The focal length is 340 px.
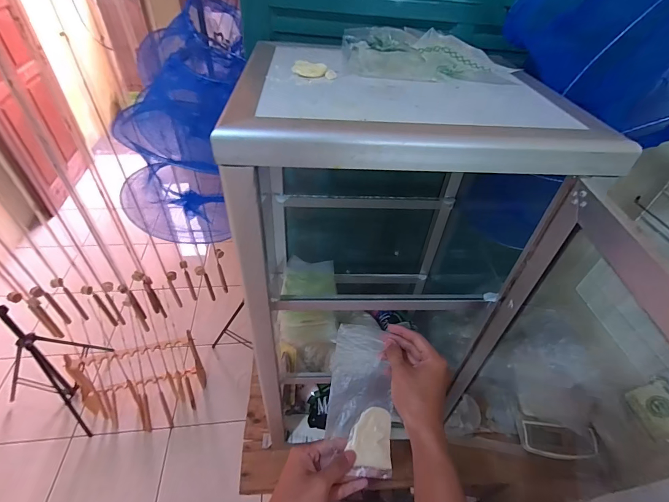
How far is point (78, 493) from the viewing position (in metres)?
1.27

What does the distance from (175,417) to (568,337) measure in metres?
1.52

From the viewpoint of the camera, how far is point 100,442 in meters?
1.40

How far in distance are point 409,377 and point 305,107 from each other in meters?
0.34

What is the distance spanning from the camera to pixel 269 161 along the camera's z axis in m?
0.28

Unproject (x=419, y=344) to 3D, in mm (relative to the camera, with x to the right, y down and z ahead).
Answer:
(119, 131, 479)

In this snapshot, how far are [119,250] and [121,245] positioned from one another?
2.0 centimetres

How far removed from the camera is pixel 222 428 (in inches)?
56.64

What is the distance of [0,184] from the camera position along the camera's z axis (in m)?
0.88

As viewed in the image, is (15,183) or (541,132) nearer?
(541,132)

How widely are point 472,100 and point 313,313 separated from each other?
0.41m

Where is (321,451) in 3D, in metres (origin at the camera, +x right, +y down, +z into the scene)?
(-0.017, 0.267, 0.456)

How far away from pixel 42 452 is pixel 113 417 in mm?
268

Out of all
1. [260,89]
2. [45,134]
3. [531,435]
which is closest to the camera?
[260,89]

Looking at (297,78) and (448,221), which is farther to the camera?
(448,221)

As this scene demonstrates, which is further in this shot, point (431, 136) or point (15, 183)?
point (15, 183)

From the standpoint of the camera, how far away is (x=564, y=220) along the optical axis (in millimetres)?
321

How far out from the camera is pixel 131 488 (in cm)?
130.9

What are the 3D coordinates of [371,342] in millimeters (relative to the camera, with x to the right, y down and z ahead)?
(55, 136, 511)

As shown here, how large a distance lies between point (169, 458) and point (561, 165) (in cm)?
166.2

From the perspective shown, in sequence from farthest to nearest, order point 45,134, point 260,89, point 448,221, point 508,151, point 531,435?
point 45,134
point 531,435
point 448,221
point 260,89
point 508,151

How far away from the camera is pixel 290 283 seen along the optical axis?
648 millimetres

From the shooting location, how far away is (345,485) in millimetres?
454
